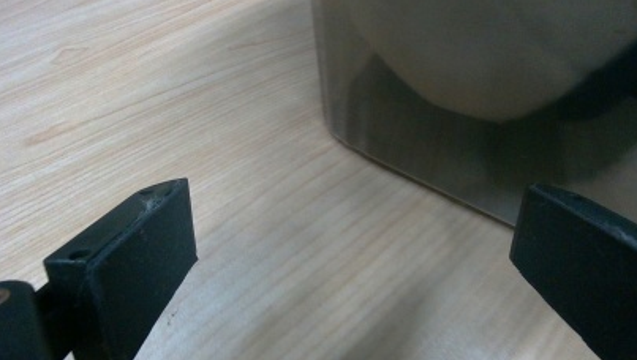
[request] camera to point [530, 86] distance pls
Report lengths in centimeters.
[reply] about 10.0 cm
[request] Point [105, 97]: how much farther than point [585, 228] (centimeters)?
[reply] about 11.8 cm
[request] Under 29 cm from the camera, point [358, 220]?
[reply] yes
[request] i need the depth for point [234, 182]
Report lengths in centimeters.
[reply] about 15.9 cm
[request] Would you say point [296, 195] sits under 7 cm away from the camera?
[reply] no
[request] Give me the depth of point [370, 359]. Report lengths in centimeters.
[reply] about 11.9 cm
